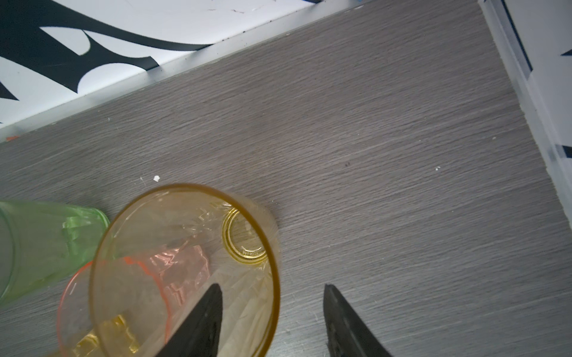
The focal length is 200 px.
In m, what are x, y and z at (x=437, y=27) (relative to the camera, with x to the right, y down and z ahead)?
(0.180, -0.156, 0.219)

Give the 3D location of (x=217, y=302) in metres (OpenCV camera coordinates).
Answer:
(-0.023, 0.048, 0.083)

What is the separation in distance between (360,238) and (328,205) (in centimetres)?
4.6

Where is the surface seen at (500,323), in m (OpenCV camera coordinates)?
(0.216, 0.127, 0.189)

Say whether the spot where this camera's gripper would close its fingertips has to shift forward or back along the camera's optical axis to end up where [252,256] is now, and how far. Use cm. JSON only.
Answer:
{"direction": "forward", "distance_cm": 12.2}

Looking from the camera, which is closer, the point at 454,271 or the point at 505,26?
the point at 454,271

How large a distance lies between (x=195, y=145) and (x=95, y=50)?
0.497ft

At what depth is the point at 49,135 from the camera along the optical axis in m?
0.260

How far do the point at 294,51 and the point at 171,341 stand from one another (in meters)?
0.262

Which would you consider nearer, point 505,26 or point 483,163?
point 483,163

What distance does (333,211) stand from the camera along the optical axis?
214 mm

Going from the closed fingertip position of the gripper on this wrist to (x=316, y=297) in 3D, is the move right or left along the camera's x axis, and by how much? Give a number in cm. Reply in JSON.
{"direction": "right", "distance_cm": 4.6}

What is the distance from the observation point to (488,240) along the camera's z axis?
19.6 cm

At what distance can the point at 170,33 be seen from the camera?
0.236 meters

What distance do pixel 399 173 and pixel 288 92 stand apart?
147 millimetres

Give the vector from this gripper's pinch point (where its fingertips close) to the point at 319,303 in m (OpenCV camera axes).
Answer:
(0.048, 0.070, 0.113)

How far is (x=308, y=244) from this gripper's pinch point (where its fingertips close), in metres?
0.126

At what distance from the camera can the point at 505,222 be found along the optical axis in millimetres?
196

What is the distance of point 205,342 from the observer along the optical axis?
2.74 inches

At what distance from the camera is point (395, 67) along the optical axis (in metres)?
0.220

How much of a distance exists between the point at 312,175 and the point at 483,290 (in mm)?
194

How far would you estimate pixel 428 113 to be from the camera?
21.2cm

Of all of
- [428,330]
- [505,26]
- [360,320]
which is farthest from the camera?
[505,26]

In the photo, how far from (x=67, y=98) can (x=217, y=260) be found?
29.8 centimetres

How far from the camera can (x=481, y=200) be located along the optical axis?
0.655 feet

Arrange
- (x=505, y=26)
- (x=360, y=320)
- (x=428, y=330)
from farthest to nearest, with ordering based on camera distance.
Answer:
1. (x=505, y=26)
2. (x=428, y=330)
3. (x=360, y=320)

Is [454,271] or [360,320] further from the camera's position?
[454,271]
